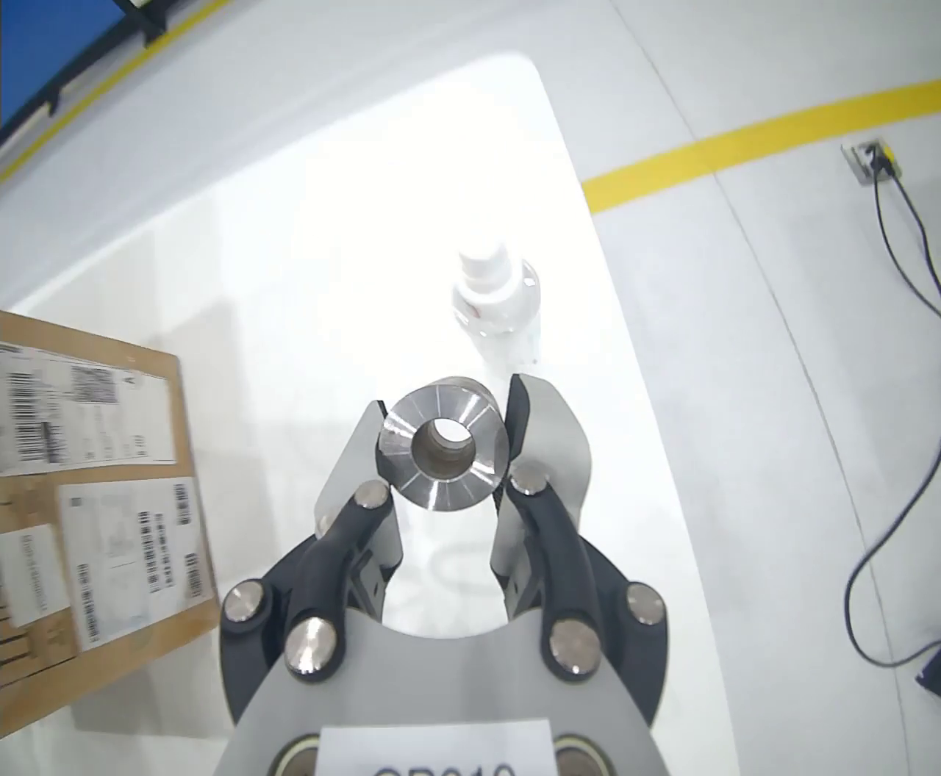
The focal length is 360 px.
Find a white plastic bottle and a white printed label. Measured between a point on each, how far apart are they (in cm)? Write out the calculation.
White plastic bottle: at (495, 292), depth ~ 13.4 cm
White printed label: at (433, 746), depth ~ 4.9 cm
Offset across the image ~ 8.9 cm
Depth offset = 13.4 - 4.9 = 8.5 cm
Total distance = sqrt(offset across the image**2 + depth offset**2) = sqrt(8.9**2 + 8.5**2) = 12.3 cm
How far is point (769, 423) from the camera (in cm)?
70.6
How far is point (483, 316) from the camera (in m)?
0.144
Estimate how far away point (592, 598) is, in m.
0.066
